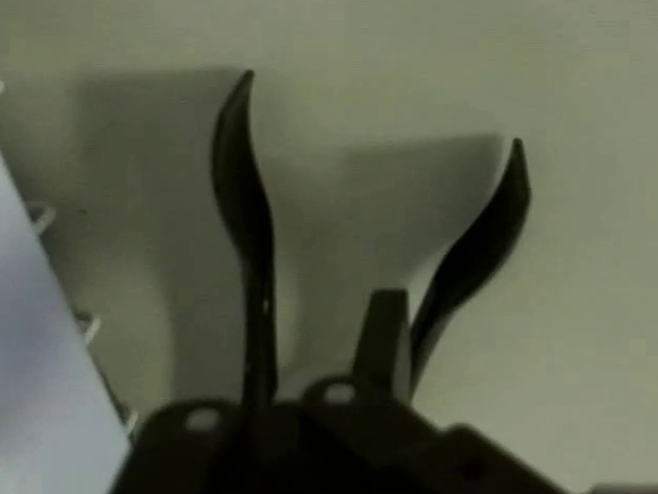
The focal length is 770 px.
Tell me how far into the scene the spot at pixel x=549, y=173 sits, measured from the camera.
=> 18.5cm
Tell me how far into the scene the spot at pixel x=56, y=181 sits, measured from the camera.
=> 21.9cm
Tell me how far into the scene the spot at pixel x=530, y=404 sits, measured from the camera.
=> 22.5cm
Tell me how far into the scene the spot at pixel x=14, y=226 sits, measured from the camera.
=> 17.2cm
Tell me how far into the scene the spot at pixel x=289, y=92 sits, measured from the camera.
=> 19.0cm
